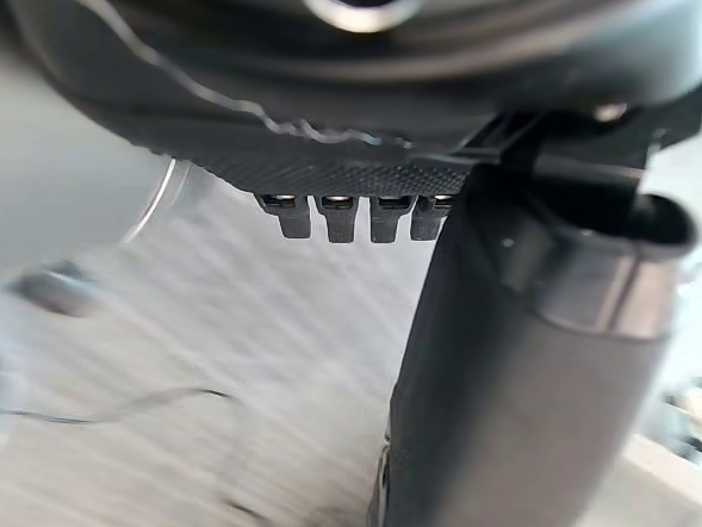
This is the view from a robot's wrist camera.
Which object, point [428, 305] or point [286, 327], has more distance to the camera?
point [286, 327]
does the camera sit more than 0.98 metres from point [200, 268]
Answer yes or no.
no
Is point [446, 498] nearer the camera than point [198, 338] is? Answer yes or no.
yes
